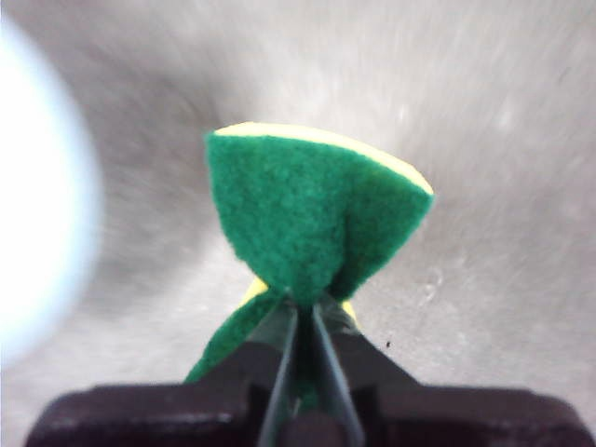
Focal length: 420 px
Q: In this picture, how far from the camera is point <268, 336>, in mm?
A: 99
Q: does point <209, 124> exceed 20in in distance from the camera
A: no
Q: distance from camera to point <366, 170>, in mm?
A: 135
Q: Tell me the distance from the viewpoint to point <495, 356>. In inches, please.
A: 11
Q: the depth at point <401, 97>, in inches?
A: 12
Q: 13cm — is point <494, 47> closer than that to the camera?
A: no
